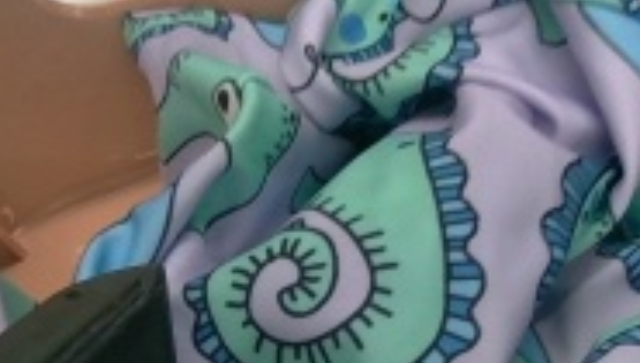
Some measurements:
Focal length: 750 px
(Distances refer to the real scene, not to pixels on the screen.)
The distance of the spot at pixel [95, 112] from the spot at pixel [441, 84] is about 92 mm.
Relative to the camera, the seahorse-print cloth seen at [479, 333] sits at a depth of 105 mm.
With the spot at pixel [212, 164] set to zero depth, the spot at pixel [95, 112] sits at 56 mm.
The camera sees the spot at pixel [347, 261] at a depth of 113 mm.
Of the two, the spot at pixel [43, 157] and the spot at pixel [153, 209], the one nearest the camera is the spot at pixel [153, 209].
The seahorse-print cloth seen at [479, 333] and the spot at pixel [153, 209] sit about 61 mm from each other.
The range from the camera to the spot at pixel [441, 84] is 135 mm.
